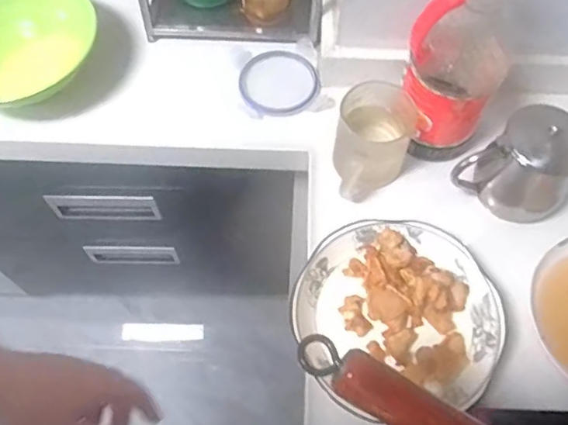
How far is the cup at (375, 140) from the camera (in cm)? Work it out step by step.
Endpoints: (378, 80), (360, 202)
True size ≈ 13.3 cm
Size in pixels = √((378 − 360)² + (202 − 80)²) = 123 px
Focal length ≈ 560 px
Distance from the camera = focal length × true size ÷ size in pixels = 560 × 13.3 ÷ 123 = 60.6 cm
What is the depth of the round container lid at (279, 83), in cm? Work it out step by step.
Endpoints: (238, 83), (320, 83)
True size ≈ 10.2 cm
Size in pixels = 320 − 238 = 82 px
Distance from the camera = focal length × true size ÷ size in pixels = 560 × 10.2 ÷ 82 = 69.7 cm
